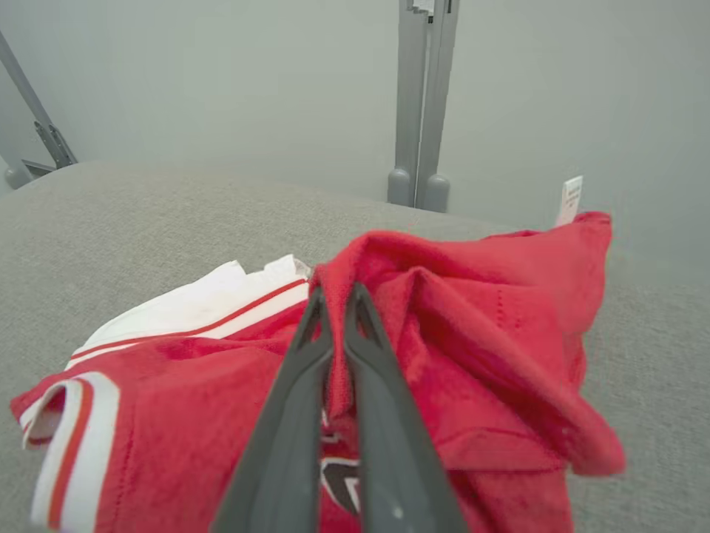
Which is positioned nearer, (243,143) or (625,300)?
(625,300)

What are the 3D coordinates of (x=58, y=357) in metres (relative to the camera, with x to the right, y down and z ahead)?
(-0.199, 0.061, 0.227)

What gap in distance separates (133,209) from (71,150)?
929 millimetres

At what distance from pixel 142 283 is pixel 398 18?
1.531ft

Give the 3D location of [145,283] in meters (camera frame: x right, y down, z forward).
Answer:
(-0.164, 0.014, 0.273)

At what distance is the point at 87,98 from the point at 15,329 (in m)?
0.839

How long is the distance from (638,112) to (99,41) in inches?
37.34

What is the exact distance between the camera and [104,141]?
91.0 cm

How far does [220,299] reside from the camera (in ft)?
0.768

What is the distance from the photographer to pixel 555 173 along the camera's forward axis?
1.793 feet

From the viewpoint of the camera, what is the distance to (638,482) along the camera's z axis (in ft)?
0.568

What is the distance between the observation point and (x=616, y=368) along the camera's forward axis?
8.58 inches

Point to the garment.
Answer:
(488, 326)

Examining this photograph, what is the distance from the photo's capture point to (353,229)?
0.325 m

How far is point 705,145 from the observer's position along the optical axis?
0.455 m

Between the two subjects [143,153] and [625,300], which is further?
[143,153]

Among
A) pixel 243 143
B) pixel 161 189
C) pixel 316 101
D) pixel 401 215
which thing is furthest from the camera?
pixel 243 143

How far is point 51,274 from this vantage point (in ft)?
0.943
